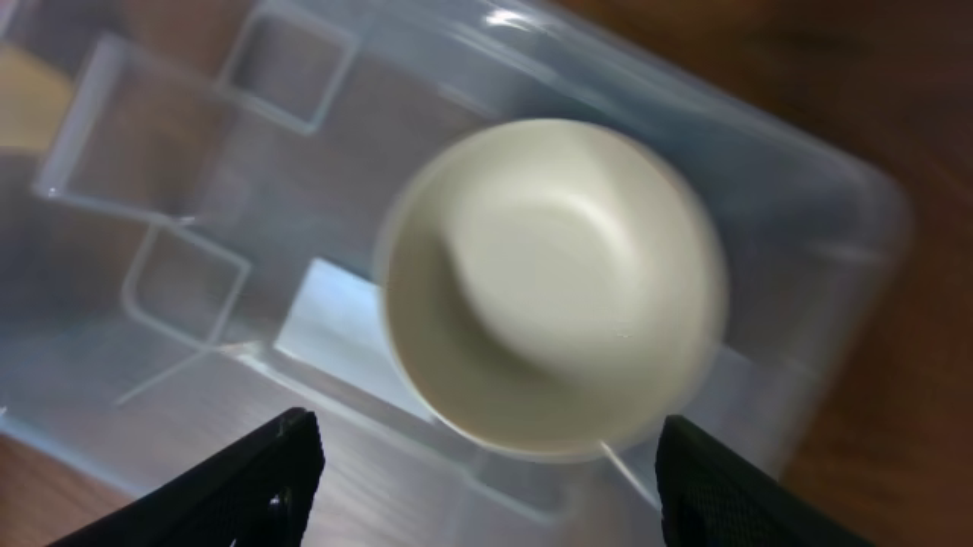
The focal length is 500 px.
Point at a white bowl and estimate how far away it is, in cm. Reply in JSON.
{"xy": [549, 271], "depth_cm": 31.5}
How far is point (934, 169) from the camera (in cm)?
34.3
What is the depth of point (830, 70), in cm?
34.2
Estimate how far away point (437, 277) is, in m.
0.300
